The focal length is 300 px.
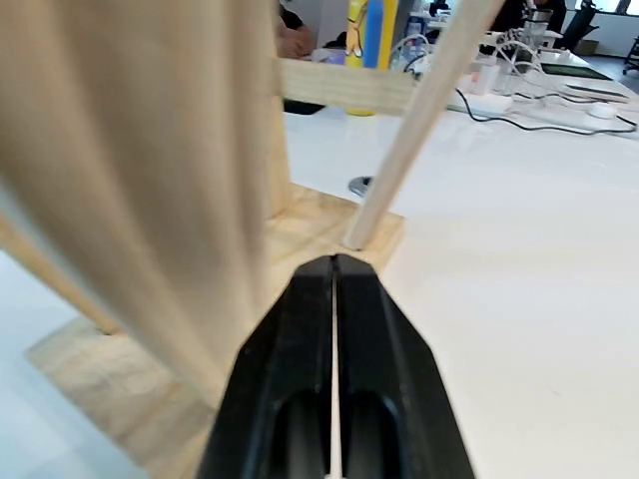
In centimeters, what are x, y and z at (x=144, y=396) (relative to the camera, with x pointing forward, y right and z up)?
(16.7, -9.9, -7.9)

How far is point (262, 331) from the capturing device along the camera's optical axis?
0.217ft

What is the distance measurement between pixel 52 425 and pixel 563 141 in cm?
71.5

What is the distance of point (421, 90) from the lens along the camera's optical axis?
0.639 feet

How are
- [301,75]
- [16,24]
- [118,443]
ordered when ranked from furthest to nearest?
[301,75], [118,443], [16,24]

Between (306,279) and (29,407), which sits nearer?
(306,279)

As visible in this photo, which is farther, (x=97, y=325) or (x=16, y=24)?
(x=97, y=325)

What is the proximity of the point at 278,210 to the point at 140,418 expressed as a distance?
19.3 centimetres

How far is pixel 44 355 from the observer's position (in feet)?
0.609

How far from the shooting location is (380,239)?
0.275 metres

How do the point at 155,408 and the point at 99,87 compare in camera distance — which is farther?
the point at 155,408

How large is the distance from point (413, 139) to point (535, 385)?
17.3 centimetres

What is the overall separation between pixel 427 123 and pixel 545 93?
82.7 centimetres

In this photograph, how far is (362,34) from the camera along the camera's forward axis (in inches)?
20.69

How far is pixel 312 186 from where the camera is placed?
1.214ft

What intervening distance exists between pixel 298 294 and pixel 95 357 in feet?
0.597

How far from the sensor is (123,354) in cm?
18.6

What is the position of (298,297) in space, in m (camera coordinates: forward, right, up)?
(0.072, -0.006, -0.011)

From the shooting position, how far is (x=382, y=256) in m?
0.261

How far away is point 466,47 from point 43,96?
202 mm

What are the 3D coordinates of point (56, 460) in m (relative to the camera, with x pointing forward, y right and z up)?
(0.145, -0.130, -0.101)

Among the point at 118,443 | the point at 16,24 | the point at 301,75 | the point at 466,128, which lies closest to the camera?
the point at 16,24

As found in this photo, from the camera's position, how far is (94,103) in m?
0.069
